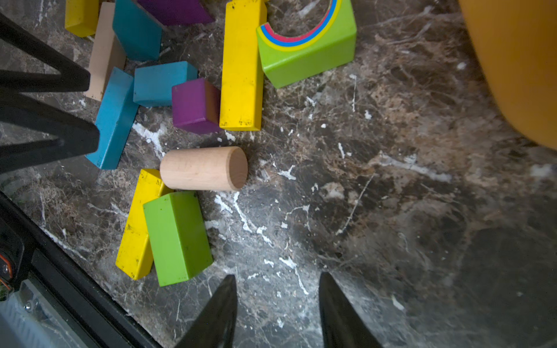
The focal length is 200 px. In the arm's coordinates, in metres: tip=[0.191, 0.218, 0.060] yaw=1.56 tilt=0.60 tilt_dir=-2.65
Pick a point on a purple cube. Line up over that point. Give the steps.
Purple cube: pixel (196, 97)
Going straight down, the gripper lands at: (300, 249)
Offset right in the picture ~ -0.068 m
Offset up in the picture ~ 0.101 m
Picture right, in the arm's axes = (cos(yaw), sin(yaw)) = (cos(1.56), sin(1.56)) = (0.011, 1.000)
Picture up, in the arm's axes = (-sin(yaw), cos(yaw)) = (-1.000, 0.011)
Move = offset right * picture right + offset up * picture up = -0.068 * (0.011, 1.000) + 0.101 * (-1.000, 0.011) = (-0.102, -0.067) m
Target = tip + move = (0.191, 0.218) + (-0.102, -0.067) = (0.089, 0.151) m
Length of the move = sqrt((-0.102)**2 + (-0.067)**2) = 0.122 m
Lined up to begin with (within 0.02 m)? 0.122 >= 0.02, so no
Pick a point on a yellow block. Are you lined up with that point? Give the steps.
Yellow block: pixel (246, 12)
Going straight down, the gripper lands at: (300, 249)
Offset right in the picture ~ -0.037 m
Offset up in the picture ~ 0.163 m
Picture right, in the arm's axes = (cos(yaw), sin(yaw)) = (cos(1.56), sin(1.56)) = (0.011, 1.000)
Picture up, in the arm's axes = (-sin(yaw), cos(yaw)) = (-1.000, 0.011)
Move = offset right * picture right + offset up * picture up = -0.037 * (0.011, 1.000) + 0.163 * (-1.000, 0.011) = (-0.163, -0.035) m
Target = tip + move = (0.191, 0.218) + (-0.163, -0.035) = (0.028, 0.183) m
Length of the move = sqrt((-0.163)**2 + (-0.035)**2) = 0.167 m
Lined up (within 0.02 m)? 0.167 >= 0.02, so no
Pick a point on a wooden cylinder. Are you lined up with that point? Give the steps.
Wooden cylinder: pixel (213, 168)
Going straight down, the gripper lands at: (300, 249)
Offset right in the picture ~ -0.053 m
Offset up in the picture ~ 0.054 m
Picture right, in the arm's axes = (cos(yaw), sin(yaw)) = (cos(1.56), sin(1.56)) = (0.011, 1.000)
Picture up, in the arm's axes = (-sin(yaw), cos(yaw)) = (-1.000, 0.011)
Move = offset right * picture right + offset up * picture up = -0.053 * (0.011, 1.000) + 0.054 * (-1.000, 0.011) = (-0.055, -0.052) m
Target = tip + move = (0.191, 0.218) + (-0.055, -0.052) = (0.136, 0.166) m
Length of the move = sqrt((-0.055)**2 + (-0.052)**2) = 0.076 m
Lined up (within 0.02 m)? 0.076 >= 0.02, so no
